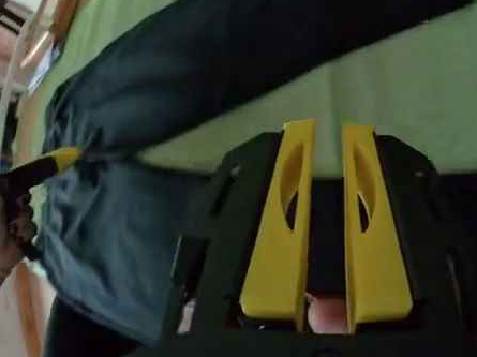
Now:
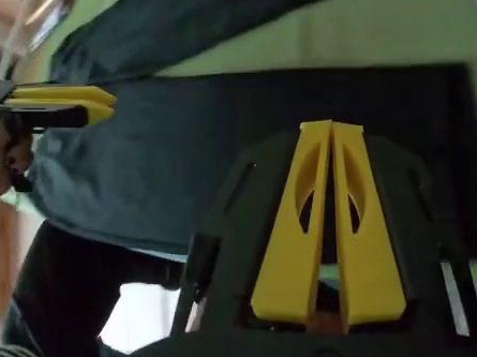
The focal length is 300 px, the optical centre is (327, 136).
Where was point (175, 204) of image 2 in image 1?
hidden
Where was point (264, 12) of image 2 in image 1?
[281, 67]
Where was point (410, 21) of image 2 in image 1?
[470, 83]
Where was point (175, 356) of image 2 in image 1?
on the gripper
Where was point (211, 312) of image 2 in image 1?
on the gripper
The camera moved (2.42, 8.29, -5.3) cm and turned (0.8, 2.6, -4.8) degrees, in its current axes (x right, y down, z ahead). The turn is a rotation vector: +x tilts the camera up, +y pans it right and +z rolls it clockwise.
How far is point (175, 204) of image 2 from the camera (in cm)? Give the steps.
Match in image 1: hidden, so can't triangulate
Estimated depth ≈ 31.6 cm
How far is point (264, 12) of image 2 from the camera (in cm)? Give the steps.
Match in image 1: (281, 67)
Lens distortion: too large to triangulate
Estimated depth ≈ 34.4 cm
